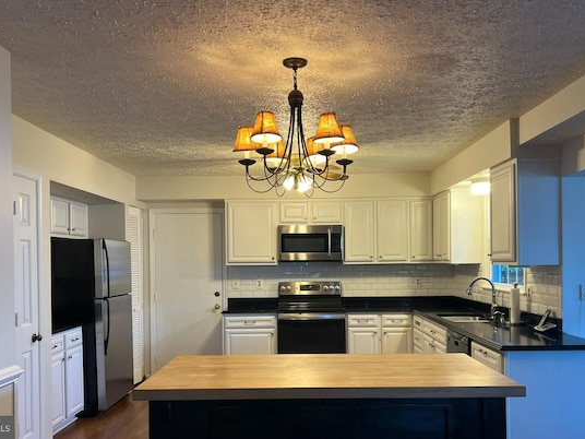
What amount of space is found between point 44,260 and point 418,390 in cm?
270

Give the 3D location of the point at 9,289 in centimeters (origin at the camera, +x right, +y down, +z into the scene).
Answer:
(-121, 30, 215)

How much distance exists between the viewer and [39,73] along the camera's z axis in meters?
2.45

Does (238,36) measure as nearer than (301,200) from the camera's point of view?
Yes

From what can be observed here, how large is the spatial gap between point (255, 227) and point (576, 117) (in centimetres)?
360

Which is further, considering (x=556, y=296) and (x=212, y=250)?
(x=212, y=250)

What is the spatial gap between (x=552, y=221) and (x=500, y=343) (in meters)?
0.97

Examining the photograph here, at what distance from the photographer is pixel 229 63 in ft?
7.69

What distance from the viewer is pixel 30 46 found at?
2.13m

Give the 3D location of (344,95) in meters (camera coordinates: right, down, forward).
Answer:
(0.29, -0.70, 2.85)

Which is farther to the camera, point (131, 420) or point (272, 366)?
point (131, 420)

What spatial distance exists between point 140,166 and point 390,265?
9.92 ft

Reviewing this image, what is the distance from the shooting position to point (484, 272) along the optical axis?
4.99 meters

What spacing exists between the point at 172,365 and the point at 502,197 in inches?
103

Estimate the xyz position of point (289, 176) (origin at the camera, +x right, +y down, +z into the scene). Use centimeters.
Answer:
(-2, -29, 336)

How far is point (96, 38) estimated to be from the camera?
6.74ft

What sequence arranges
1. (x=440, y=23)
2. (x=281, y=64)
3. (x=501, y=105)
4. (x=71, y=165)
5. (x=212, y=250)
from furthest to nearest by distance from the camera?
(x=212, y=250) > (x=71, y=165) > (x=501, y=105) > (x=281, y=64) > (x=440, y=23)

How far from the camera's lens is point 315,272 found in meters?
5.95

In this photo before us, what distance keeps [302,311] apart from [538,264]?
8.70 feet

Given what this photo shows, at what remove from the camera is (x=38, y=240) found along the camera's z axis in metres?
3.47

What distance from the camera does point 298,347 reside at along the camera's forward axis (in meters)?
5.36

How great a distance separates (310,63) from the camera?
92.4 inches

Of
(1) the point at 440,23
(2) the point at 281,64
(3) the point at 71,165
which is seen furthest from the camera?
(3) the point at 71,165
